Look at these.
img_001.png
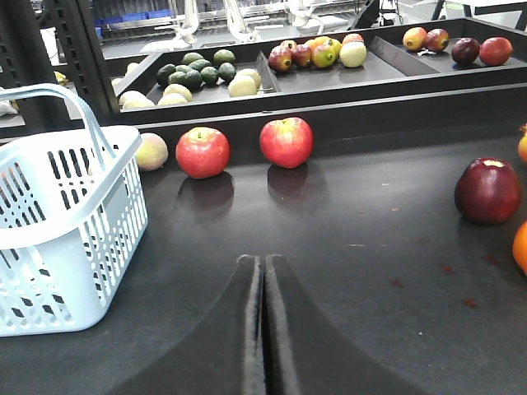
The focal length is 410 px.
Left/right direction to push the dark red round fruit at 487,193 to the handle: left.
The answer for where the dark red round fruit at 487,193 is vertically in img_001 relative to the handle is down.
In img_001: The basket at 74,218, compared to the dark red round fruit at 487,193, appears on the left side in the image.
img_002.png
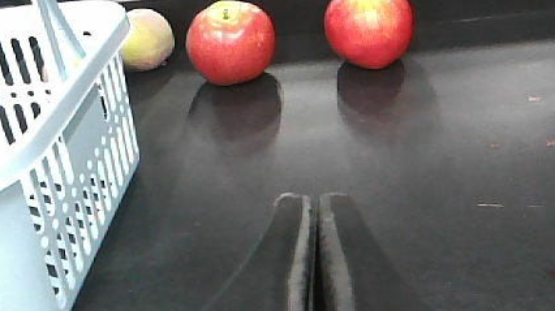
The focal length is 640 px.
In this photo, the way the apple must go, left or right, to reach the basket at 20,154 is left.
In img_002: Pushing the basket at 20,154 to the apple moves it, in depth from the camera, farther
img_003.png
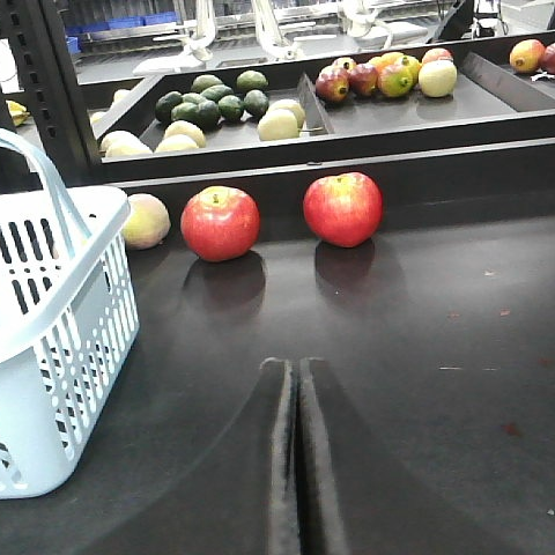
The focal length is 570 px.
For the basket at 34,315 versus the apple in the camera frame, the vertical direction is down.
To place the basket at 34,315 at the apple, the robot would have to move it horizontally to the right in the image.
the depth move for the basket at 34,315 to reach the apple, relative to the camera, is farther
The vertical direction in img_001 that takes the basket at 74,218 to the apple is up.
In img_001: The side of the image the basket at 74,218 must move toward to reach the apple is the right.
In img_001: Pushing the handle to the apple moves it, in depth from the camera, farther
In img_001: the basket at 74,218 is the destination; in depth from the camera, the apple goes closer
